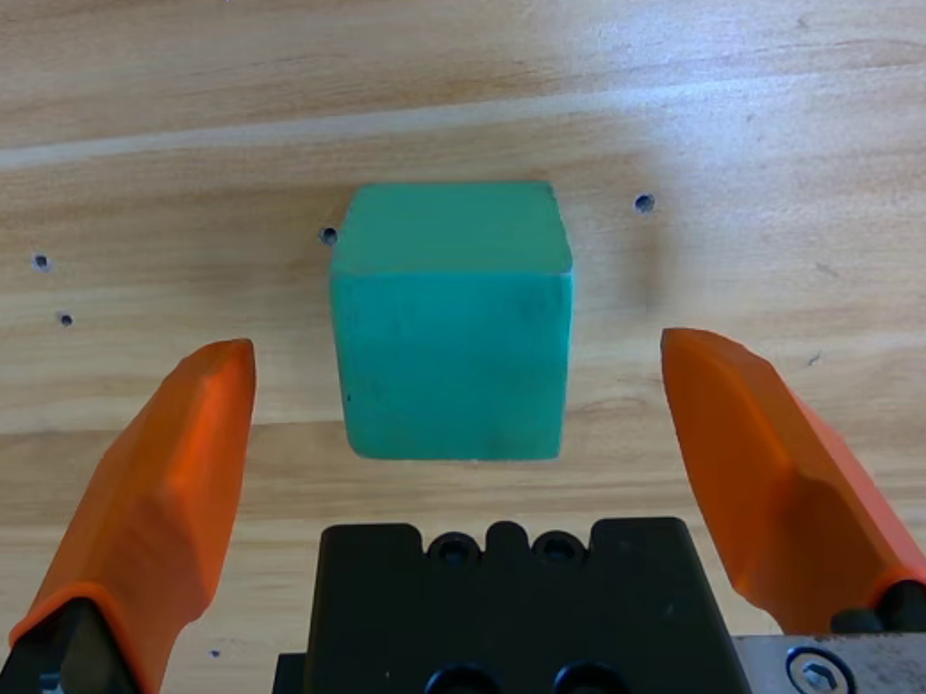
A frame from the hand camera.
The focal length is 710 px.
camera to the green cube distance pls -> Roughly 11.5cm from the viewpoint.
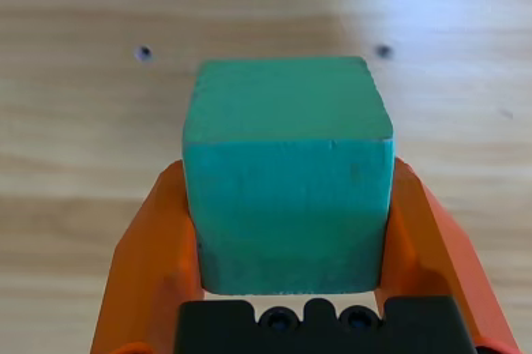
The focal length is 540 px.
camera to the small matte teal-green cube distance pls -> Roughly 10.5cm from the viewpoint.
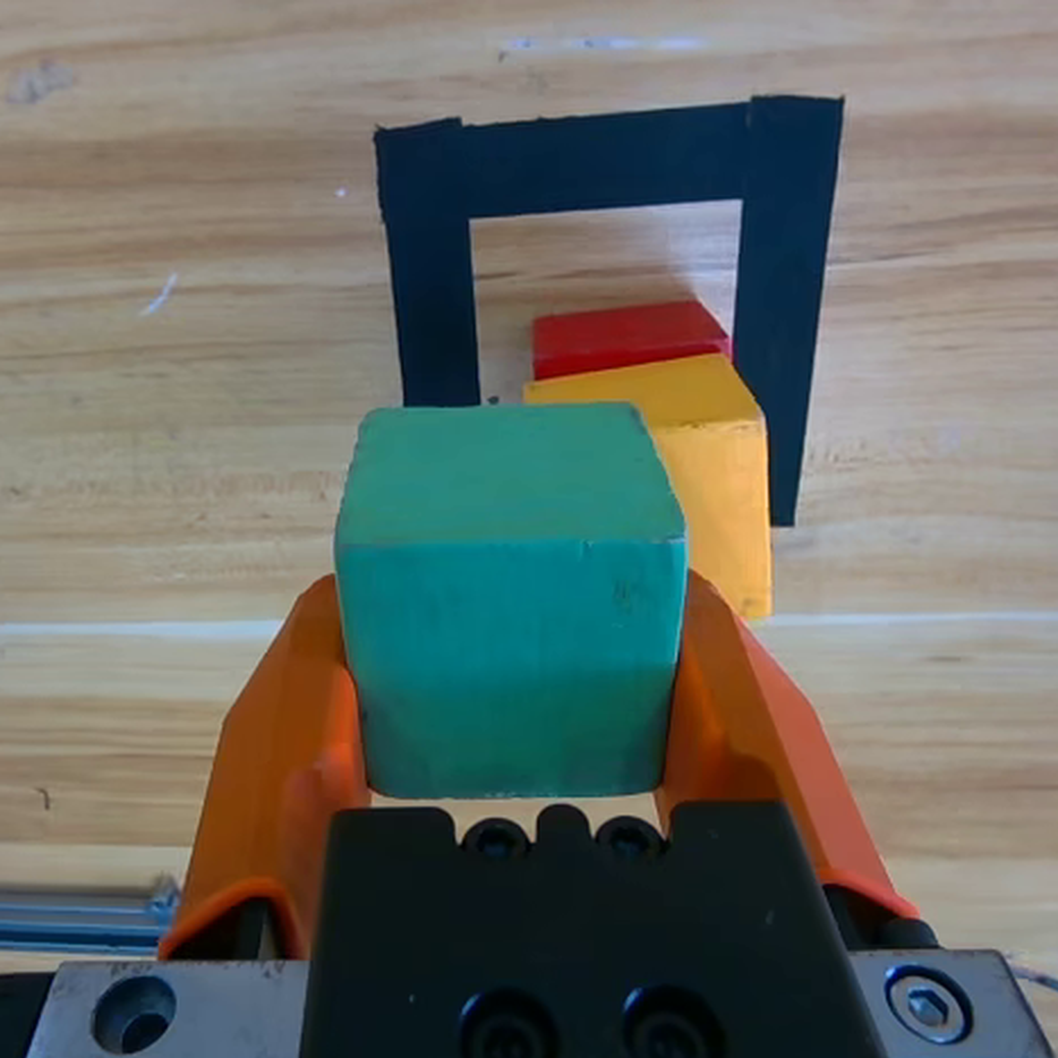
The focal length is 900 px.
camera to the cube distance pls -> Roughly 10.6cm from the viewpoint.
